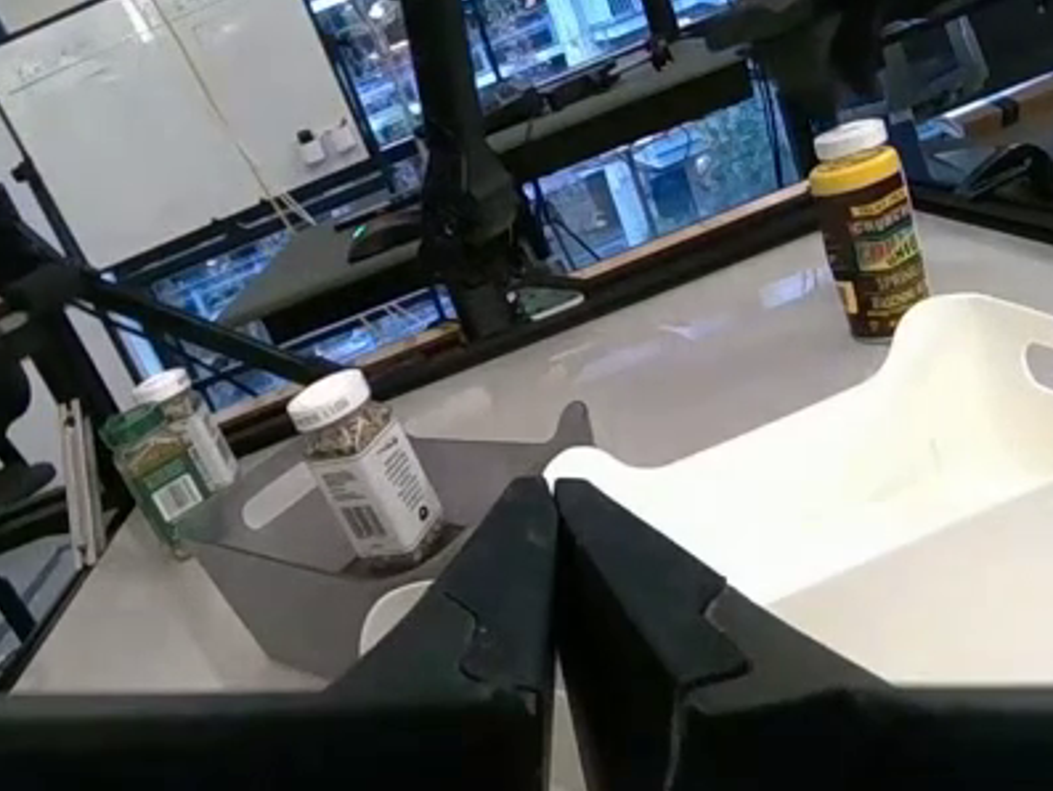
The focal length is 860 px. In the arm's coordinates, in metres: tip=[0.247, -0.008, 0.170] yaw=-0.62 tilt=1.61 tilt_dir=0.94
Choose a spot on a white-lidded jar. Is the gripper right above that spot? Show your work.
White-lidded jar: pixel (359, 452)
Going straight down, the gripper lands: below the picture
Offset right in the picture ~ -0.091 m
Offset up in the picture ~ 0.238 m
Picture right, in the arm's axes = (cos(yaw), sin(yaw)) = (cos(-0.62), sin(-0.62)) = (0.814, -0.581)
Picture up, in the arm's axes = (-sin(yaw), cos(yaw)) = (0.581, 0.814)
Move = offset right * picture right + offset up * picture up = -0.091 * (0.814, -0.581) + 0.238 * (0.581, 0.814) = (0.064, 0.247) m
Goal = tip + move = (0.247, -0.008) + (0.064, 0.247) = (0.311, 0.239) m
Length of the move = sqrt(0.064**2 + 0.247**2) = 0.255 m
Lined up (within 0.02 m)? 0.255 >= 0.02, so no
